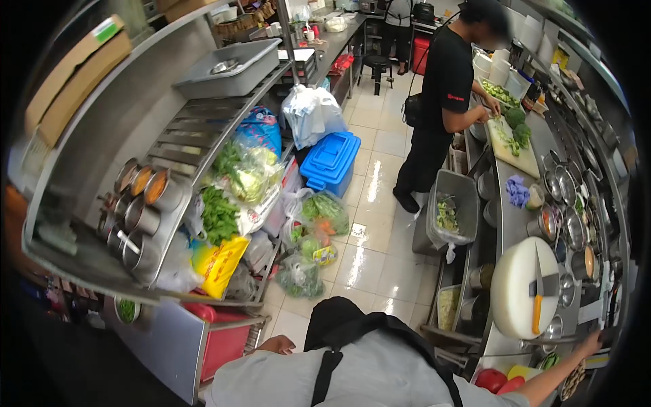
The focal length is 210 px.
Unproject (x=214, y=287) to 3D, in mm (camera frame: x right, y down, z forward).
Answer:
(-490, 334, 780)

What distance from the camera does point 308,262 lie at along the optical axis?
127.8 centimetres

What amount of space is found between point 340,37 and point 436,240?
6.197 ft

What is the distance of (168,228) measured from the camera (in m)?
0.492

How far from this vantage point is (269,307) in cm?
132.0

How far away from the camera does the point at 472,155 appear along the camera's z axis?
108.5 centimetres

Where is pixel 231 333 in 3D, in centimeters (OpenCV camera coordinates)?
(-48.5, 62.7, 86.4)

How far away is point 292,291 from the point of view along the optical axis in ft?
4.133

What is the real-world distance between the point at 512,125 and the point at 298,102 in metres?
1.162

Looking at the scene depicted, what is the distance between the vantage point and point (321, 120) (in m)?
1.099

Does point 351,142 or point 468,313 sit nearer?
point 468,313

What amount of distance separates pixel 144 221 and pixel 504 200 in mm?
1259

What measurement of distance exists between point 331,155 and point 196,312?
1.127 m

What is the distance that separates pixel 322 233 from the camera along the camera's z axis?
136.3 cm

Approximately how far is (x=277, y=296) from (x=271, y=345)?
849mm

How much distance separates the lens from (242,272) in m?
1.177

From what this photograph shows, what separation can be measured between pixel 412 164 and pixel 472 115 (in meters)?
0.542

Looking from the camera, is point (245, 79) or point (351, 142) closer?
point (245, 79)

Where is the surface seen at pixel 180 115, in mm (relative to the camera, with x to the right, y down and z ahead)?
(-717, -475, 758)

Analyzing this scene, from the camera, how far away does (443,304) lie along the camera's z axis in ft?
3.246
